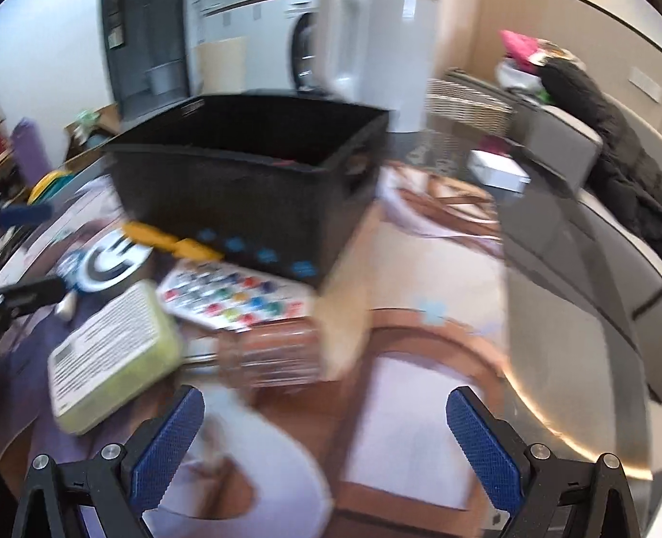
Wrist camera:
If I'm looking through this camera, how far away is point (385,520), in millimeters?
83
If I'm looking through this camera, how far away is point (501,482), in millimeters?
55
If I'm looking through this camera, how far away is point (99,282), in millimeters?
136
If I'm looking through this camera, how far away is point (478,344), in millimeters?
143
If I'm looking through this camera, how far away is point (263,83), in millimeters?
1644
